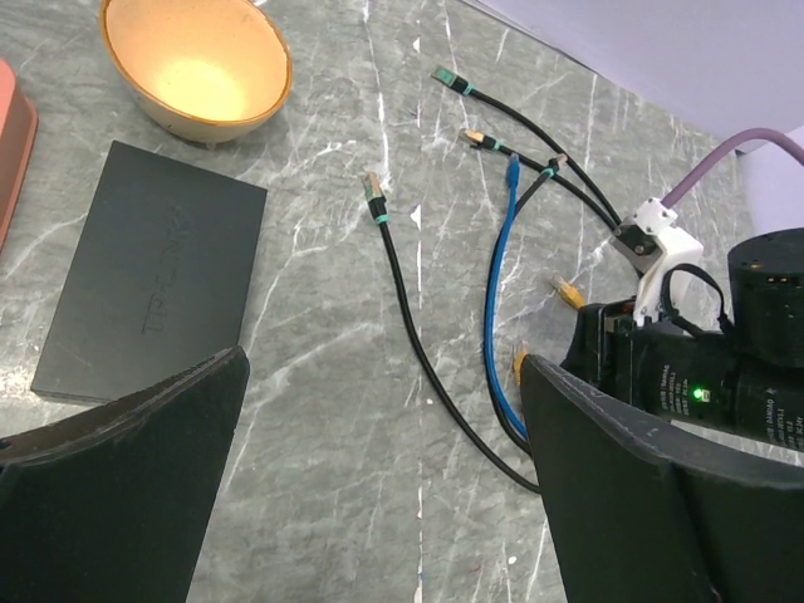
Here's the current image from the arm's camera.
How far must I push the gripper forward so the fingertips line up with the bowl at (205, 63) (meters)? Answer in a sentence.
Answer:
The along-axis distance from the fingertips to the bowl at (205, 63) works out to 0.280 m.
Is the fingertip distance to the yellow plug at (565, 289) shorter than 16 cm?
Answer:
no
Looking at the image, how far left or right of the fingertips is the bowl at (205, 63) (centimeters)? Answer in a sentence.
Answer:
Laterally, the bowl at (205, 63) lies away from the gripper tips by 14.0 cm to the left.
